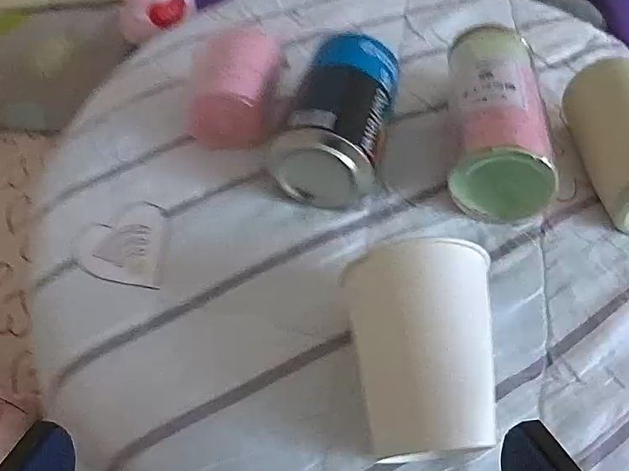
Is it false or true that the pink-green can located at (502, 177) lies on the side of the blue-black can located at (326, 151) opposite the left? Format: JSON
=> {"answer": "true"}
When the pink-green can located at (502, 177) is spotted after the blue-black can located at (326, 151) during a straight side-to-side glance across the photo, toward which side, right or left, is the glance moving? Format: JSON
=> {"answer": "right"}
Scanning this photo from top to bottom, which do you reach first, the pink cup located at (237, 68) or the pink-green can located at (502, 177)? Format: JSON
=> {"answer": "the pink cup"}
